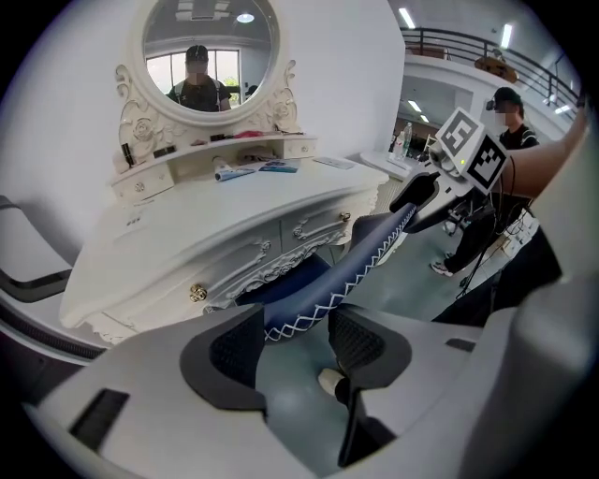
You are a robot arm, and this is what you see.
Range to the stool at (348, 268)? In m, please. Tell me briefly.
Around 0.094 m.
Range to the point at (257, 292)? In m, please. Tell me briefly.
Around 0.490 m.
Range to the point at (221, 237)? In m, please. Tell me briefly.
Around 0.192 m.
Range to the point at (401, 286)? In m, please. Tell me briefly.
Around 0.977 m.
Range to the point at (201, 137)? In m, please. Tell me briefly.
Around 0.357 m.
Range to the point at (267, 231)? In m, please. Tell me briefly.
Around 0.278 m.
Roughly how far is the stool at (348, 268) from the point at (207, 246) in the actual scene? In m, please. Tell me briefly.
Estimated: 0.187 m.
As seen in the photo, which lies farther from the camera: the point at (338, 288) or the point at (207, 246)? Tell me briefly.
The point at (207, 246) is the farther one.
